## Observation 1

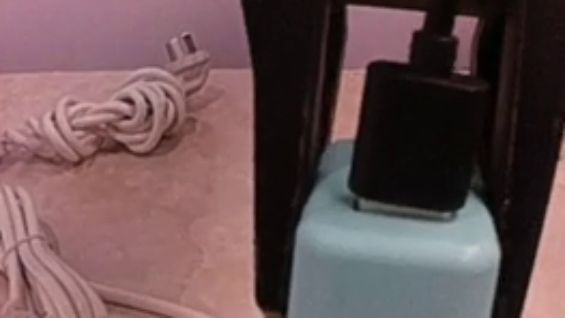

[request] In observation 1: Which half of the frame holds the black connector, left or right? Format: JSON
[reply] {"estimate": "right"}
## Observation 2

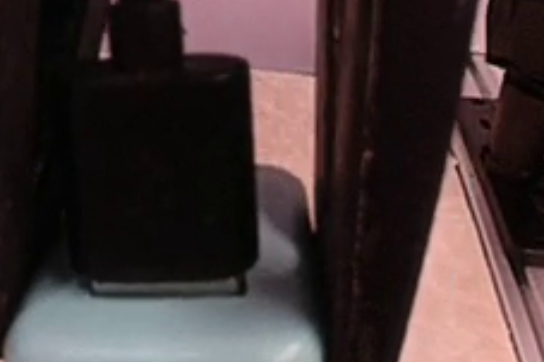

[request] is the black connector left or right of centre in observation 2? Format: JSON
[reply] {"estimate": "left"}
